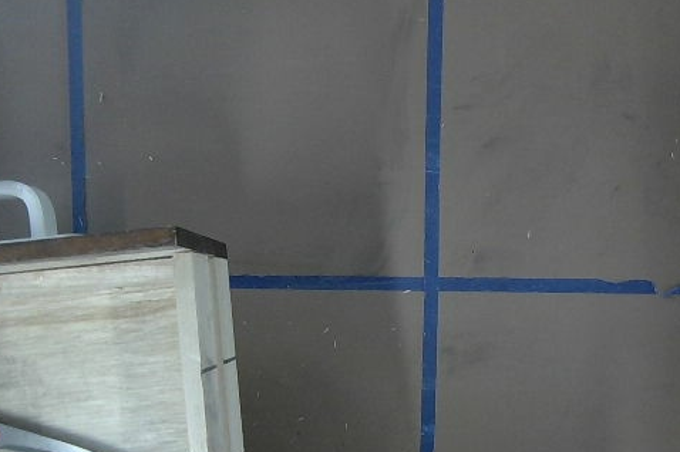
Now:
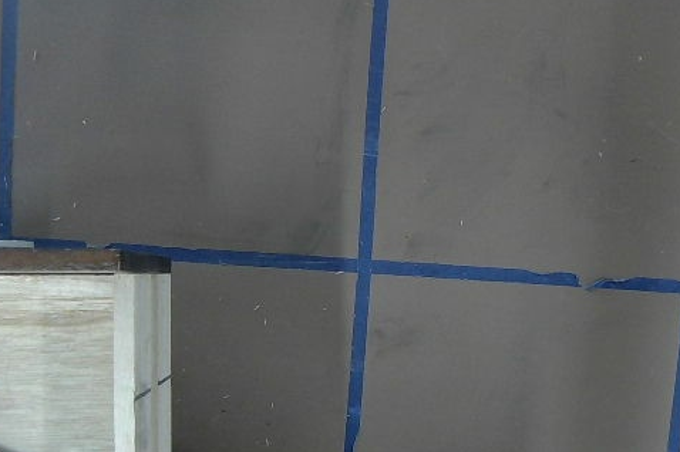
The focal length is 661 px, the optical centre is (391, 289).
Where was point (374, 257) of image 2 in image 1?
[441, 275]
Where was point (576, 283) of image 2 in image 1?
[652, 290]
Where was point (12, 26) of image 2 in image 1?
[78, 69]
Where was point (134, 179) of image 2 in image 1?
[202, 211]
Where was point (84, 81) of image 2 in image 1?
[149, 118]
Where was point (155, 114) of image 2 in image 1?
[219, 145]
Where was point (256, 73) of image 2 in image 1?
[314, 97]
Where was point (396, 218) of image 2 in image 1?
[461, 234]
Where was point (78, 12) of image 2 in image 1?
[140, 51]
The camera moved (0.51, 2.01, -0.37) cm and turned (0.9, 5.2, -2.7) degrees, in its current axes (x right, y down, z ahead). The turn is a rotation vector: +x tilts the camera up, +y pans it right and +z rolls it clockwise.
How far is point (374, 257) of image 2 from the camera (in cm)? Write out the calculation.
Same point in image 1: (441, 275)
Lens distortion: small
Corrected for the turn = (441, 275) rotated by (-0.9, -5.2, 2.7) degrees = (381, 286)
Shift in y = 286 - 257 = 29 px
Pixels from centre = 286 - 289 = -3 px
Depth = (focal length × move down - pixels from centre × move ahead) / shift = (661 × 2.01 - (-3) × (-0.37)) / 29 = (1328.61 - 1.11) / 29 = 1327.5 / 29 = 45.8 cm
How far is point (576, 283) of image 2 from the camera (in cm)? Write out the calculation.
Same point in image 1: (652, 290)
Lens distortion: small
Corrected for the turn = (652, 290) rotated by (-0.9, -5.2, 2.7) degrees = (584, 311)
Shift in y = 311 - 283 = 28 px
Pixels from centre = 311 - 289 = 22 px
Depth = (focal length × move down - pixels from centre × move ahead) / shift = (661 × 2.01 - 22 × (-0.37)) / 28 = (1328.61 - (-8.14)) / 28 = 1336.75 / 28 = 47.7 cm
